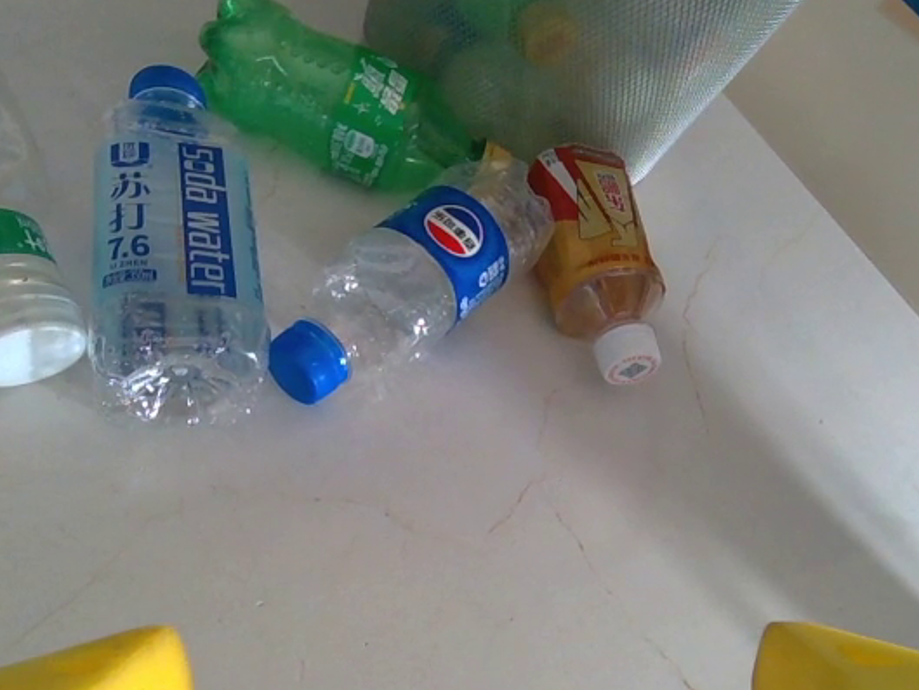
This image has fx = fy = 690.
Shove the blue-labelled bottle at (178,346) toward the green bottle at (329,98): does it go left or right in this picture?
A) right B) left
A) right

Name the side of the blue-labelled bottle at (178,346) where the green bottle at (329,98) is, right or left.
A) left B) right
B) right

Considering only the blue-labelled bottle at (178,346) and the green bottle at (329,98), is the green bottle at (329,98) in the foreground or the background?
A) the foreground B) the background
B) the background

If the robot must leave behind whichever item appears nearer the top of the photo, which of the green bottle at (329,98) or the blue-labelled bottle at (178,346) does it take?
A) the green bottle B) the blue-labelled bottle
B) the blue-labelled bottle

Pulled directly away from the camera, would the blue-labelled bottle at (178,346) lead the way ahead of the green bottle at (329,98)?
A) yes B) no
B) no

